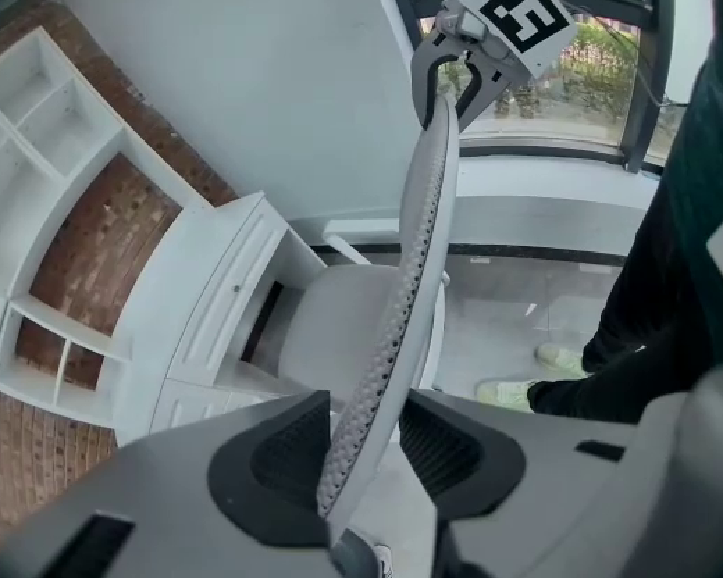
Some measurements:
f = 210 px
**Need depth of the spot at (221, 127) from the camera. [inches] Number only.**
27.1

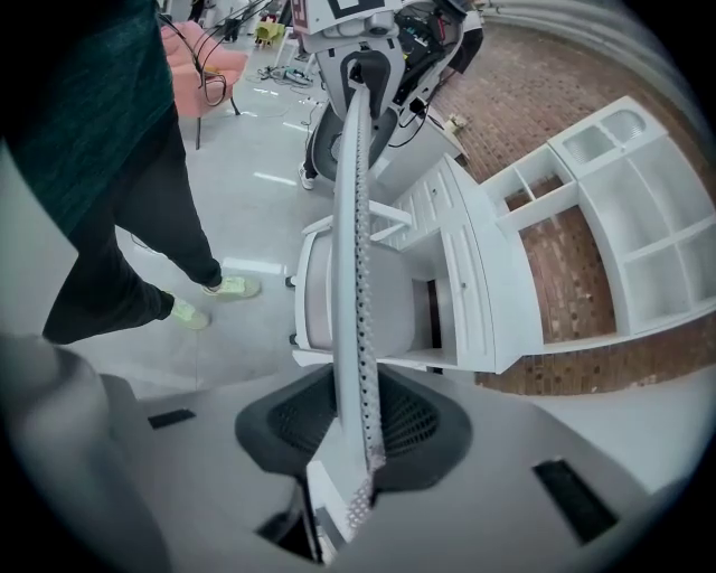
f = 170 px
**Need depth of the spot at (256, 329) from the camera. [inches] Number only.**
30.7

